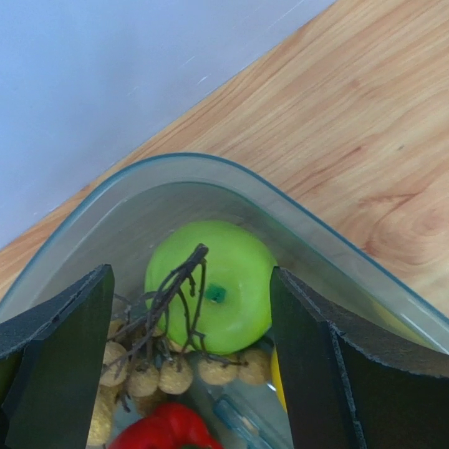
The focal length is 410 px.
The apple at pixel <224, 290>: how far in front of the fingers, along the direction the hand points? Roughly 0.029 meters.
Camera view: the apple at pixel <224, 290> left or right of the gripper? Confirmed: right.
